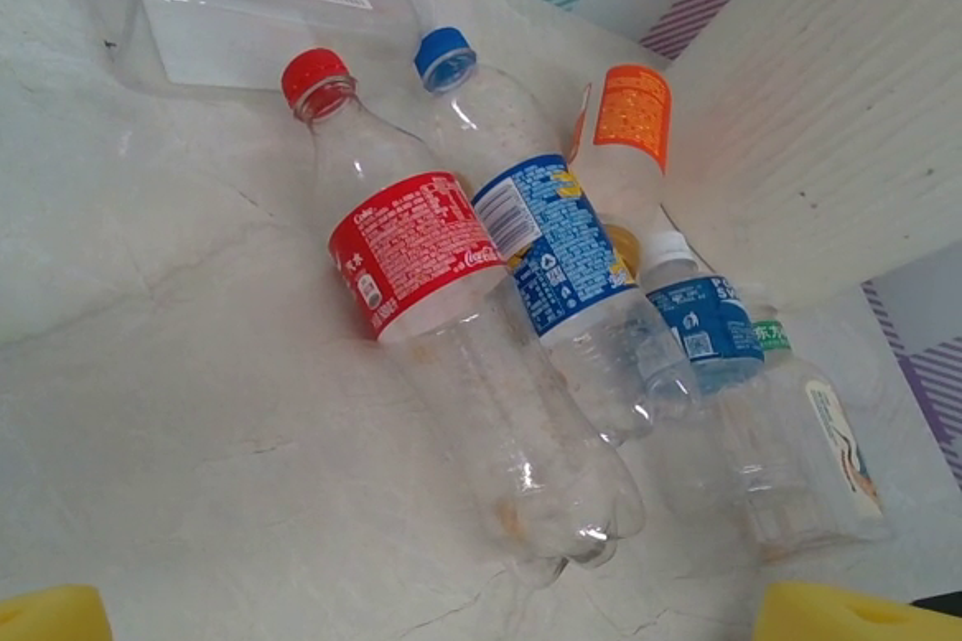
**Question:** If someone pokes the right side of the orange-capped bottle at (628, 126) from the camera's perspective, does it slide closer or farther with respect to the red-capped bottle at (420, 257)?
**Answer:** Closer.

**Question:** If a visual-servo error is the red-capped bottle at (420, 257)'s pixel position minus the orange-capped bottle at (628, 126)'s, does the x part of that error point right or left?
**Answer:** Left.

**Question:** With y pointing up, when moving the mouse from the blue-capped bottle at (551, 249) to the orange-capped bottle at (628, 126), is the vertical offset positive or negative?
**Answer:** Positive.

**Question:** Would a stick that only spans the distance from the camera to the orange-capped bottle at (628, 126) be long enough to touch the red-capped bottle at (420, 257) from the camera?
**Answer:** Yes.

